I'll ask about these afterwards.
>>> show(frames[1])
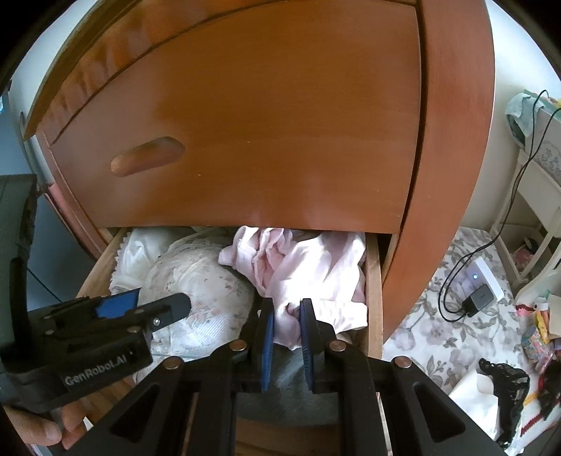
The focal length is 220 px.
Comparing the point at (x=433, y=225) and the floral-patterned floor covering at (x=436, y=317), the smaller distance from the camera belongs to the point at (x=433, y=225).
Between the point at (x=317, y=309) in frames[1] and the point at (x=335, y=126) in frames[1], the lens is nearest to the point at (x=335, y=126) in frames[1].
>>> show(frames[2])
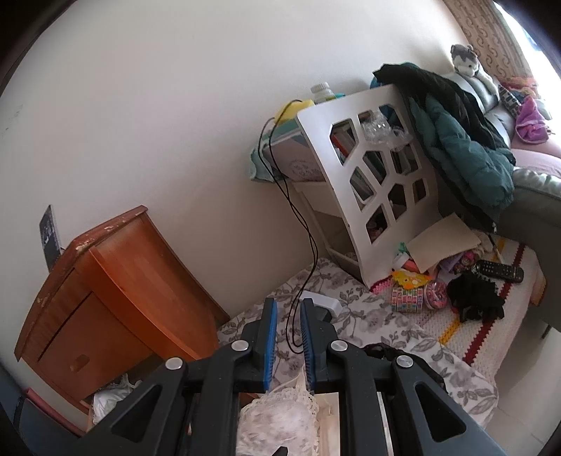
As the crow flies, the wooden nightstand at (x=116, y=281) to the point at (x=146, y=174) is 40.9 centimeters.
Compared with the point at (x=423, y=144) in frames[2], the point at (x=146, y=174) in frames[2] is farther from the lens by 9.3 centimeters.
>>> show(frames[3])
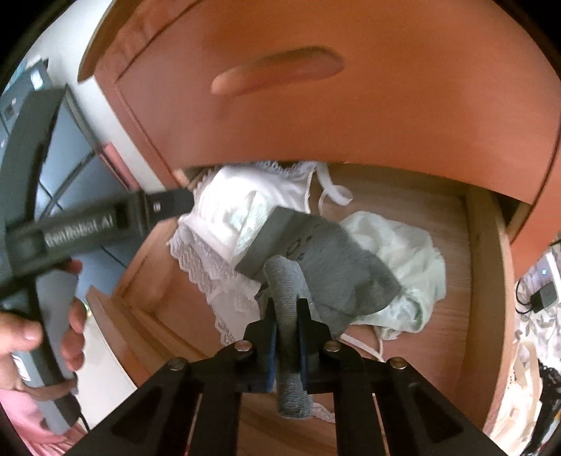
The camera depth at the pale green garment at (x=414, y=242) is 16.4 centimeters.
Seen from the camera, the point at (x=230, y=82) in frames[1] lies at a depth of 8.6 centimeters.
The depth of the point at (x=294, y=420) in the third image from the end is 10.7 centimeters.
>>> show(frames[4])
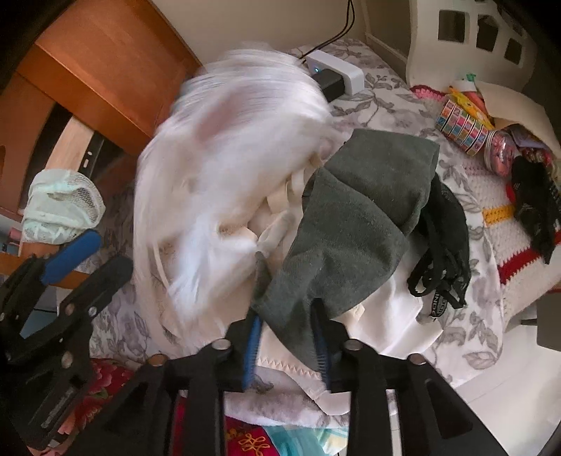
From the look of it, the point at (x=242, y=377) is 6.6 centimeters from the camera.
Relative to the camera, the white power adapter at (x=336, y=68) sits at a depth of 24.7 centimeters.
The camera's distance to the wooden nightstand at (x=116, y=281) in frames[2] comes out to 24.6 centimeters.
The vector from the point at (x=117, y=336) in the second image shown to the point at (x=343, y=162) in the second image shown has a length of 56.1 centimeters.
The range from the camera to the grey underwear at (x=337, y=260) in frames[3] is 15.3 centimeters.
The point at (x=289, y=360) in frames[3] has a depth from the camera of 9.5 centimeters.
